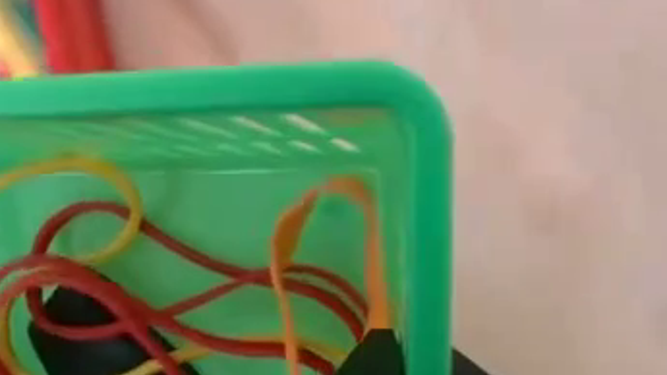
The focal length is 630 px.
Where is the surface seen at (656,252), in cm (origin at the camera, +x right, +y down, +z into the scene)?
(9.8, 2.0, 18.8)

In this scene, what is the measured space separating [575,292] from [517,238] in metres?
0.024

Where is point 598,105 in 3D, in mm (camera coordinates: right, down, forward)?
(84, -26, 202)

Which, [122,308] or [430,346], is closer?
[430,346]

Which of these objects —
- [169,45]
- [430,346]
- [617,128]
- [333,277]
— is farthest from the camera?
[169,45]

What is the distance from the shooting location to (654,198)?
191 millimetres

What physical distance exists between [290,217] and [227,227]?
0.019 metres

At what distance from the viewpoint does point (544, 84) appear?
0.685ft

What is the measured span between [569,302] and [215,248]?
110 mm

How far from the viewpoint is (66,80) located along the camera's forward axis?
75 mm

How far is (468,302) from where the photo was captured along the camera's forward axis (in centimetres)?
20.2

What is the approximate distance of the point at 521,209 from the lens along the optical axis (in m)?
0.203

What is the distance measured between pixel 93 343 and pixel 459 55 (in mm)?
150

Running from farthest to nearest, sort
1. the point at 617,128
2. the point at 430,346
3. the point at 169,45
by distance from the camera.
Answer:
the point at 169,45 → the point at 617,128 → the point at 430,346

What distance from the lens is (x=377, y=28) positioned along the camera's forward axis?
0.232m

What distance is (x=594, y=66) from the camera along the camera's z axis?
0.205 m

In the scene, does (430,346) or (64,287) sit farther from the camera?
(64,287)

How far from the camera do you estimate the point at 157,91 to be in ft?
0.241

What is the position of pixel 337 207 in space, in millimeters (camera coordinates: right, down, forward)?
(1, 6, 169)

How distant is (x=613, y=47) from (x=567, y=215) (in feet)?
0.183

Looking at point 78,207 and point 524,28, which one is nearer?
point 78,207

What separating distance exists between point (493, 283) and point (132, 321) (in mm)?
112

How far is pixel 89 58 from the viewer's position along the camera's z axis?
0.225 meters
